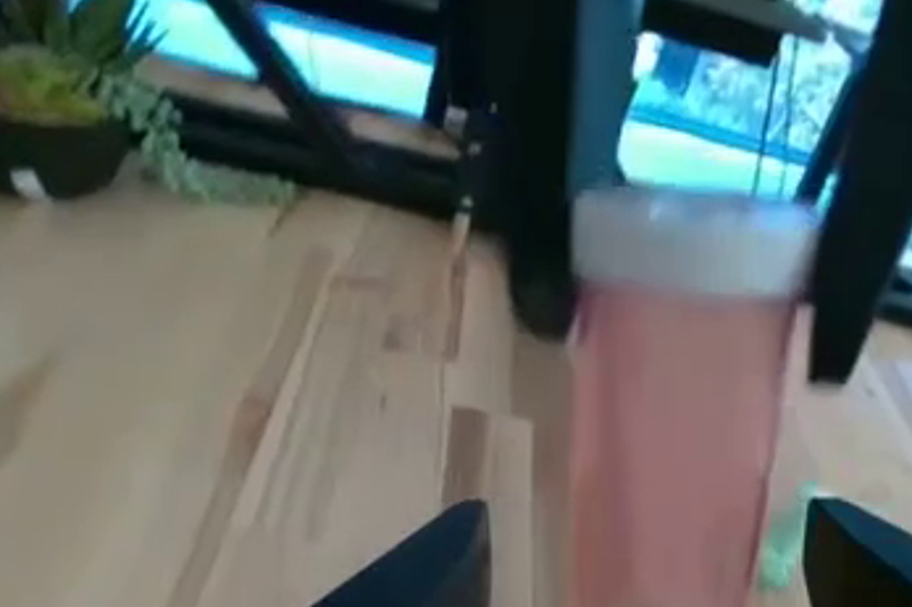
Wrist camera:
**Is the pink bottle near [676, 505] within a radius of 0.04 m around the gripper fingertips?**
yes

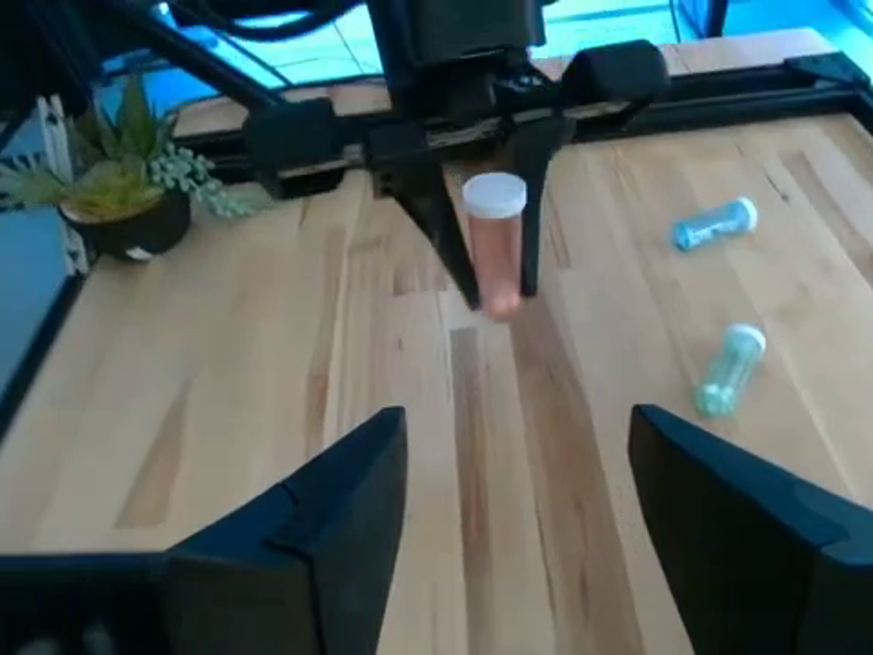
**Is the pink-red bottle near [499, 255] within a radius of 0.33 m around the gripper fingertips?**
yes

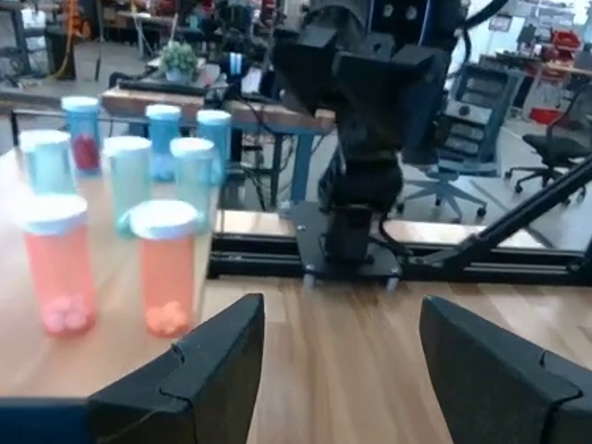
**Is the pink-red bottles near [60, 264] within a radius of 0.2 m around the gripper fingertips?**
yes

